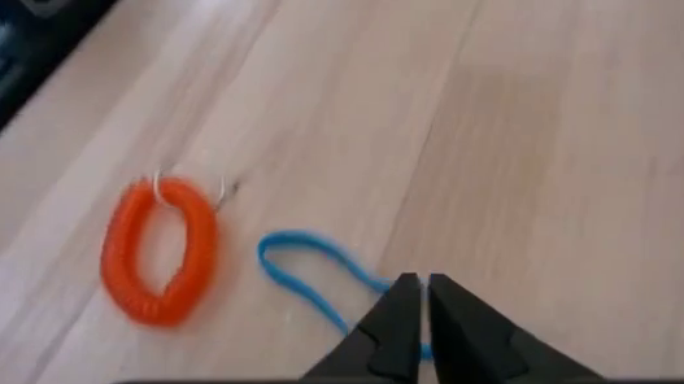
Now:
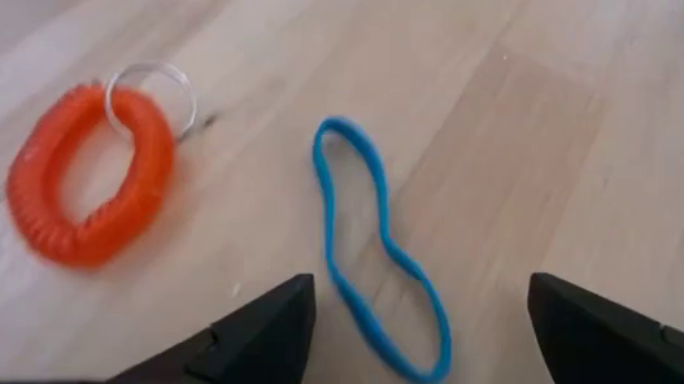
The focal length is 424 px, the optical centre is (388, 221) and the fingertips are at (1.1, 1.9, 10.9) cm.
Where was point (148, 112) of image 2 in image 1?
[189, 193]
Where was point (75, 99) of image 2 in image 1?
[132, 196]
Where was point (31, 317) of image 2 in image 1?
[143, 369]
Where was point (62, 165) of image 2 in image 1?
[134, 246]
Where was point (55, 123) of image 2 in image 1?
[121, 220]
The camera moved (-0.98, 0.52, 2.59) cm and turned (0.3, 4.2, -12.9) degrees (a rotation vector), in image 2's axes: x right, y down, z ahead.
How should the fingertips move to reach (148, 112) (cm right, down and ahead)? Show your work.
In image 1: (189, 193)
Lens distortion: small
With the camera's turn undone = (189, 193) rotated by (-0.3, -4.2, 12.9) degrees = (162, 145)
Shift in y = 145 - 112 = 33 px
Pixels from centre = 145 - 221 = -76 px
Depth = (focal length × move down - pixels from centre × move ahead) / shift = (424 × 0.52 - (-76) × 2.59) / 33 = (220.48 - (-196.84)) / 33 = 417.32 / 33 = 12.6 cm
Right of the camera = (x - centre x) × depth / focal length = (148 - 388) × 12.6 / 424 = -7.1 cm
Down from the camera = (y - centre y) × depth / focal length = (112 - 221) × 12.6 / 424 = -3.2 cm
From the fingertips = (right, down, depth) - fingertips = (-7.1, -3.2, 12.6) - (1.1, 1.9, 10.9) = (-8.2, -5.1, 1.7) cm
Between the fingers? no
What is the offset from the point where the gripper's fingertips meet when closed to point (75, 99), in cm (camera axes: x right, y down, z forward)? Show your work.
In image 1: (132, 196)
Lens distortion: small
With the camera's turn undone = (132, 196) rotated by (-0.3, -4.2, 12.9) degrees = (101, 134)
Shift in y = 134 - 99 = 35 px
Pixels from centre = 134 - 221 = -87 px
Depth = (focal length × move down - pixels from centre × move ahead) / shift = (424 × 0.52 - (-87) × 2.59) / 35 = (220.48 - (-225.33)) / 35 = 445.81 / 35 = 12.7 cm
Right of the camera = (x - centre x) × depth / focal length = (75 - 388) × 12.7 / 424 = -9.4 cm
Down from the camera = (y - centre y) × depth / focal length = (99 - 221) × 12.7 / 424 = -3.7 cm
From the fingertips = (right, down, depth) - fingertips = (-9.4, -3.7, 12.7) - (1.1, 1.9, 10.9) = (-10.5, -5.6, 1.8) cm
Between the fingers? no
